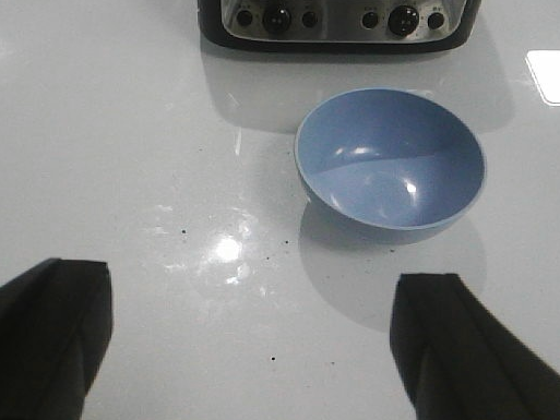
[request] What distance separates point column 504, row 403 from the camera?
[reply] 3 inches.
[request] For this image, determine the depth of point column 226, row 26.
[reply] 19 inches.
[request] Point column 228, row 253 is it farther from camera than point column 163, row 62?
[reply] Nope.
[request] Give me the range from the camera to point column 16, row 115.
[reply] 19 inches.
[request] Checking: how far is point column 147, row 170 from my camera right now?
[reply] 17 inches.
